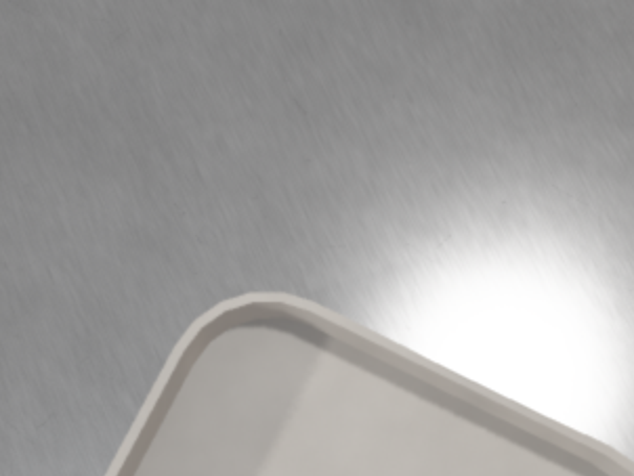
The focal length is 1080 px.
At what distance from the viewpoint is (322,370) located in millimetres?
470

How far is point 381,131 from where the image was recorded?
50.4 cm

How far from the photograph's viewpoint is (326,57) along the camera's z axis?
0.52 meters

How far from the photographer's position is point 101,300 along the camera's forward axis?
0.48 meters

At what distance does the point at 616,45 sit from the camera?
514 millimetres

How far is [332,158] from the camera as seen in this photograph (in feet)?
1.64

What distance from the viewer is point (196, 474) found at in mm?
458

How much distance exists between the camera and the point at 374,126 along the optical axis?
50.5 centimetres
